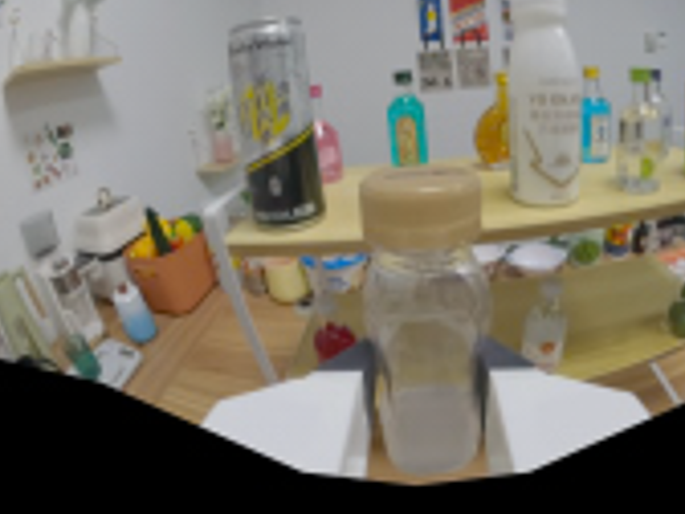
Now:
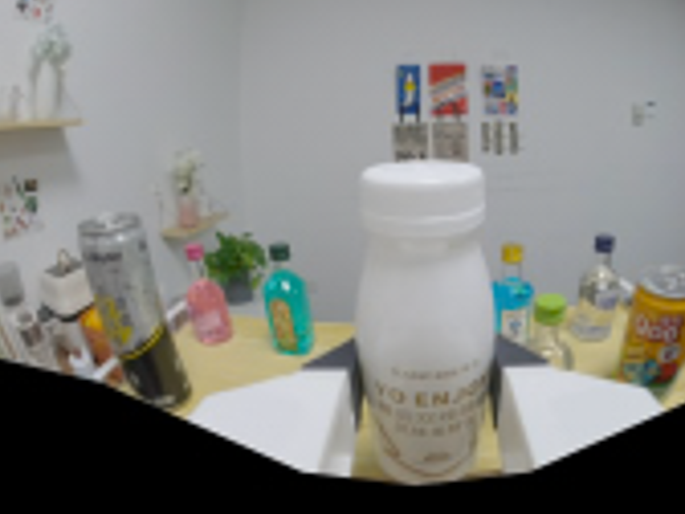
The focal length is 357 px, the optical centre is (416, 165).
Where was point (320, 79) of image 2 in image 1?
[342, 13]
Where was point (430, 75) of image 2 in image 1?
[451, 4]
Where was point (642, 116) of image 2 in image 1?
[654, 45]
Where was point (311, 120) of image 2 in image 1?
[336, 53]
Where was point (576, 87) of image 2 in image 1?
[591, 15]
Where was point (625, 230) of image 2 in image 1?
hidden
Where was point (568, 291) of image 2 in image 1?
hidden
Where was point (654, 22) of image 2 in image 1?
out of view
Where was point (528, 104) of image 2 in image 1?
hidden
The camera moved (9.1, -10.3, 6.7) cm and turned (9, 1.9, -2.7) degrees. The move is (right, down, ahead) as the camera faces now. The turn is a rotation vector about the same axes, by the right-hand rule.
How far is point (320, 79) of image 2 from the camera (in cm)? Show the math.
Same point in image 1: (342, 13)
Lens distortion: too large to triangulate
Depth by eye ≈ 194.9 cm
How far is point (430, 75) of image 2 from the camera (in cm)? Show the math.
Same point in image 1: (451, 4)
Lens distortion: too large to triangulate
Depth by eye ≈ 196.1 cm
